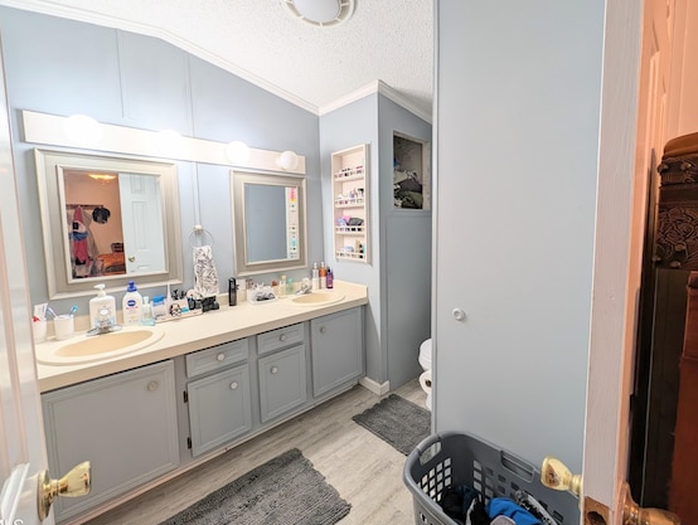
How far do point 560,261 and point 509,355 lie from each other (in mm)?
400

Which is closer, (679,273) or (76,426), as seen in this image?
(679,273)

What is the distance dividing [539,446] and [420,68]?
6.87 feet

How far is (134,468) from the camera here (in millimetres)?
1508

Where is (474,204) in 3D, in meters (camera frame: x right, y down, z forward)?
(0.50, -0.23, 1.19)

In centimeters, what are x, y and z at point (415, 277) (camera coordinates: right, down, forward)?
(57, 12, 259)

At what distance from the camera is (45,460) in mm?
605

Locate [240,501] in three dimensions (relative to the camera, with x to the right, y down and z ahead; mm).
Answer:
(-543, 1192, 1579)

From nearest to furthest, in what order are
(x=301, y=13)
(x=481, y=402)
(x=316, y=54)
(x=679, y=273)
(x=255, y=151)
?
(x=679, y=273)
(x=481, y=402)
(x=301, y=13)
(x=316, y=54)
(x=255, y=151)

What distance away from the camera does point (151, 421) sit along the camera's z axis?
1.54 metres

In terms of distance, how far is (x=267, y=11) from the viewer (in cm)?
155

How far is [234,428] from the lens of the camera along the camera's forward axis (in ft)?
6.03

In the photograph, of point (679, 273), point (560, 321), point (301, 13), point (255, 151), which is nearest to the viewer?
point (679, 273)

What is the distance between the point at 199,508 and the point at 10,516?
1.49 metres

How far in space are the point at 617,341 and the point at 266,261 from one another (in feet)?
7.64

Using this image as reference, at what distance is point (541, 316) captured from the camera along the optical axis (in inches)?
41.7

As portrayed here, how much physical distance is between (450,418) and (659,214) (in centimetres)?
119

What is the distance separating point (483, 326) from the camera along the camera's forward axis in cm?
122

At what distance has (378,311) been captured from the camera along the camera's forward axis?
7.82ft

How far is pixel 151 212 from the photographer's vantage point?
190 centimetres

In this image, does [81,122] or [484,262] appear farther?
[81,122]

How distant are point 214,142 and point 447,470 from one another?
229 cm

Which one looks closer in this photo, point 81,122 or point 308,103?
point 81,122
